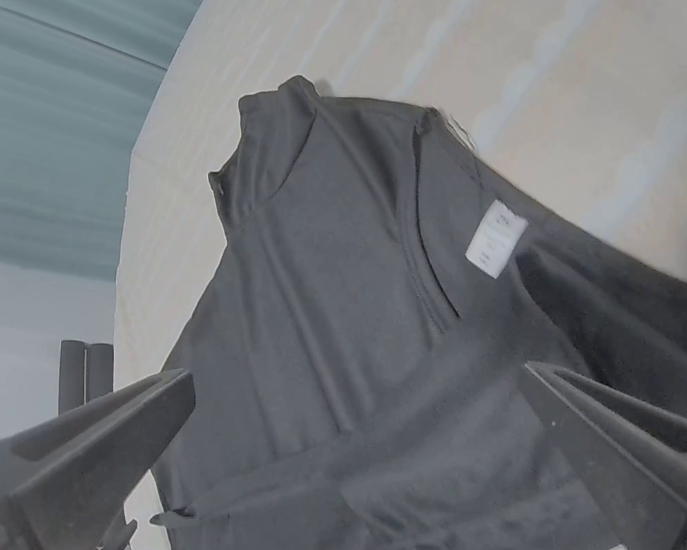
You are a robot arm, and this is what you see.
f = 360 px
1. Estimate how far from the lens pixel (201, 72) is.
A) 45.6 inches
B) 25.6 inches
B
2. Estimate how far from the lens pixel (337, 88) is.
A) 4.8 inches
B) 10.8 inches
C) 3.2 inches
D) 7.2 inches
B
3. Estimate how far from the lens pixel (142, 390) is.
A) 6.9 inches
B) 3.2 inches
B
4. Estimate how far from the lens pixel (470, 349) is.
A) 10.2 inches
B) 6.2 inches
B
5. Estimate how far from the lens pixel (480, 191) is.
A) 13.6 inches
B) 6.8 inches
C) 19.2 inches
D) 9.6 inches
B
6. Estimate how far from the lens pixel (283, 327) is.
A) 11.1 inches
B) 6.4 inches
A
